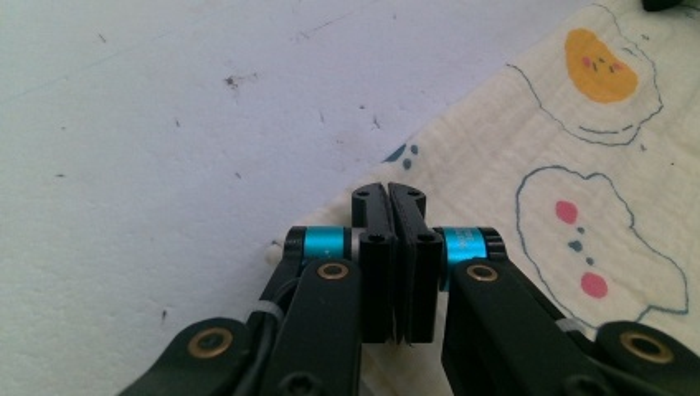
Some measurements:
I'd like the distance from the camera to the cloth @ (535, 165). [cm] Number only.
13.7

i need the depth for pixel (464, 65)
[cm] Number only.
16.2

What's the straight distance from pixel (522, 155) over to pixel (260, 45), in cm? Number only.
11.7

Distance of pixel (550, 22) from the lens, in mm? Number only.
187

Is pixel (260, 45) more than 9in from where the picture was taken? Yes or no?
no

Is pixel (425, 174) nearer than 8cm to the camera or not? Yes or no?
no

